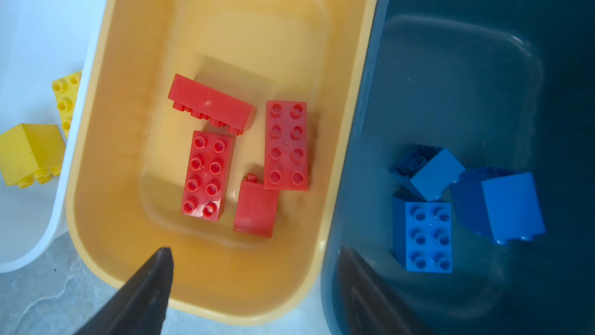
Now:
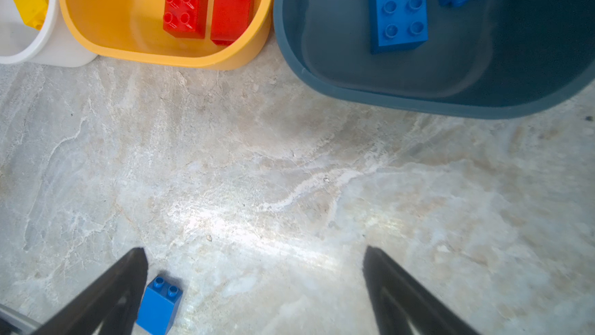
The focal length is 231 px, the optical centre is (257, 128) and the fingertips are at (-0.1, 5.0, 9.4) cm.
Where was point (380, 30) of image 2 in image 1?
[408, 257]
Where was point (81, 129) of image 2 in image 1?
[65, 289]
